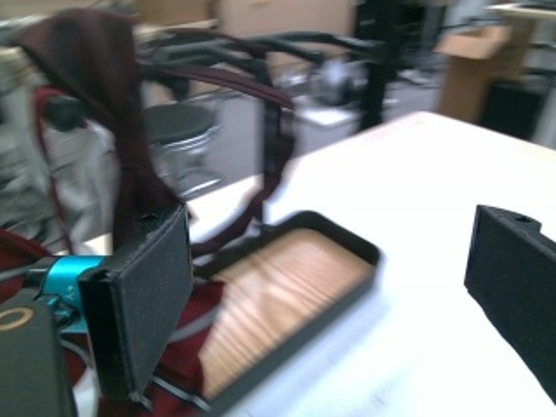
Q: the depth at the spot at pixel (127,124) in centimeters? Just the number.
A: 16.2
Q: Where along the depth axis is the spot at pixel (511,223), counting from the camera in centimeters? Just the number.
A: 8.4
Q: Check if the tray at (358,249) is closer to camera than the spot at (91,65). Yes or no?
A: No
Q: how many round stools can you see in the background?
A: just one
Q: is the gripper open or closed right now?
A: it's open, with its two dark fingers spread wide apart.
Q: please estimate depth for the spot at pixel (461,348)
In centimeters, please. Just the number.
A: 26.9
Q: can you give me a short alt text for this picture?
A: a robot gripper over a white table with a dark-rimmed tray and dark red fabric, in a cluttered workspace.
